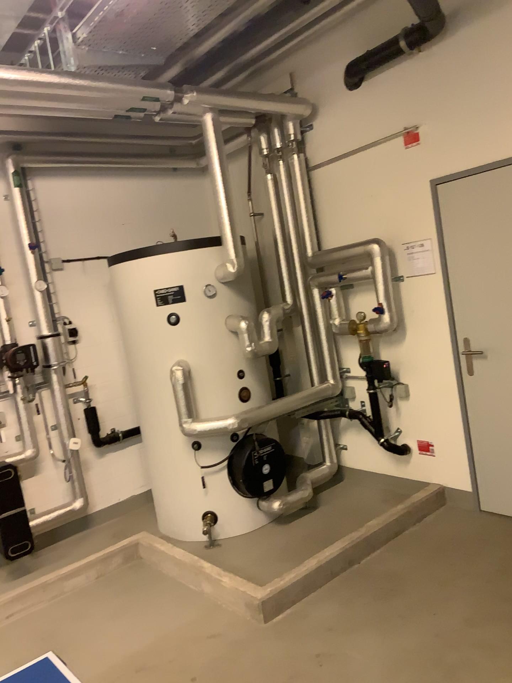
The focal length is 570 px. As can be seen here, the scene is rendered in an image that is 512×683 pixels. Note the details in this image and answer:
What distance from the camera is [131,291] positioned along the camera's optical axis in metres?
3.69

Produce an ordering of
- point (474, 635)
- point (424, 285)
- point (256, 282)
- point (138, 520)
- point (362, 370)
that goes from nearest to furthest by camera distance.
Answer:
point (474, 635)
point (424, 285)
point (362, 370)
point (138, 520)
point (256, 282)

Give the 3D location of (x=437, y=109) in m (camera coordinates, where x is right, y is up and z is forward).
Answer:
(1.04, 1.28, 3.23)

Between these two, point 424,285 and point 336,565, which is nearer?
point 336,565

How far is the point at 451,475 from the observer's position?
3674 mm

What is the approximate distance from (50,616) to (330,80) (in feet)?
12.0

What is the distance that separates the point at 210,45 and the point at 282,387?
2.48 m

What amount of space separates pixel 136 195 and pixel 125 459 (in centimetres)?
215

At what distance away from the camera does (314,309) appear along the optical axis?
4.18 meters

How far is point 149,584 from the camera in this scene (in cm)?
326

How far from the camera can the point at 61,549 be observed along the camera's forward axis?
3.80 m

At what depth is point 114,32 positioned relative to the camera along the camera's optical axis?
8.63ft

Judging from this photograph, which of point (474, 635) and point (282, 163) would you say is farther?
point (282, 163)

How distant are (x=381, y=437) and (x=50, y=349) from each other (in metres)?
2.45

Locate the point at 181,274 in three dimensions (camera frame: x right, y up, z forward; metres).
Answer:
(-0.47, 0.38, 3.62)

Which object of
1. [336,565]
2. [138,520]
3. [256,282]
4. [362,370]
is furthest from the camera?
[256,282]

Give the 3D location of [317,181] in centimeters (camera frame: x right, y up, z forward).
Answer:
(44, 108, 403)

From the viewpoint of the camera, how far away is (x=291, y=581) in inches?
112

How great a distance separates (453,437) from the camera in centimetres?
358

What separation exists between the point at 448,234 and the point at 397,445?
1502mm

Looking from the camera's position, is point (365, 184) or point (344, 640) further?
point (365, 184)

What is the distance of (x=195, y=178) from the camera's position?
4973 millimetres

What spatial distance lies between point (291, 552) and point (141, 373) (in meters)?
1.47
